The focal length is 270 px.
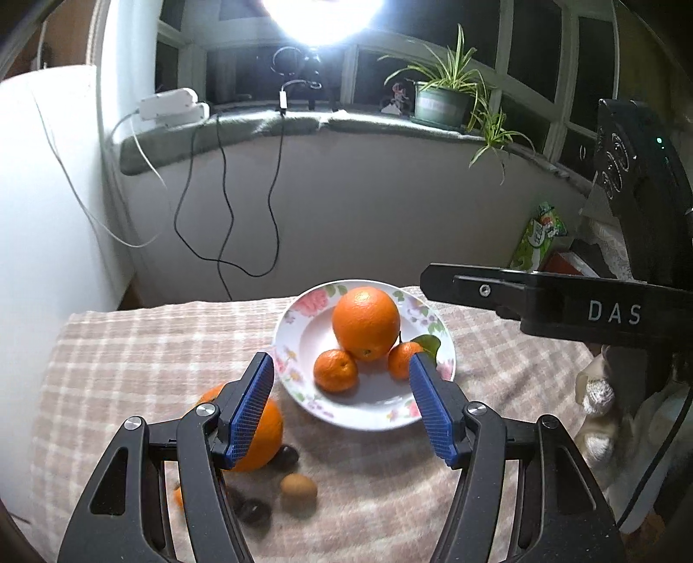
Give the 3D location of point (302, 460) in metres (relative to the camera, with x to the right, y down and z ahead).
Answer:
(-0.033, 0.144, 0.188)

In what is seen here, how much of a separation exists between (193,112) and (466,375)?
0.631 metres

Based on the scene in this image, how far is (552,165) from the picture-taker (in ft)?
1.983

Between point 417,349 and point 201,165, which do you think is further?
point 201,165

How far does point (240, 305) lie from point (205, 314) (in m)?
0.047

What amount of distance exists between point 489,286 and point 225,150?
1.613 feet

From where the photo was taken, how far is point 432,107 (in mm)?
513

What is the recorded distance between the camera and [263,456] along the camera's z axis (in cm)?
15.7

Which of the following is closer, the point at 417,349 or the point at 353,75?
the point at 417,349

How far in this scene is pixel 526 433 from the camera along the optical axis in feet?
0.202

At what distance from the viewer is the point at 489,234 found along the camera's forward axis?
0.731 metres

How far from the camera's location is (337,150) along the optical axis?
482mm

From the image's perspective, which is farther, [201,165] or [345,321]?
[201,165]

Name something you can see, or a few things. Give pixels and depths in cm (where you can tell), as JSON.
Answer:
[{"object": "loose orange", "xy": [260, 438]}, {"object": "plate", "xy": [299, 334], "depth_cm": 26.4}, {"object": "kiwi", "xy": [298, 488], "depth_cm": 15.3}]

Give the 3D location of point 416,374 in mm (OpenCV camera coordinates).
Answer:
(32, 37, 107)

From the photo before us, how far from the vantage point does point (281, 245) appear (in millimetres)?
596

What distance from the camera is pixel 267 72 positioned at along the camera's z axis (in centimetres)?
89.0

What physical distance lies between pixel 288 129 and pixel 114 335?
44.2 centimetres
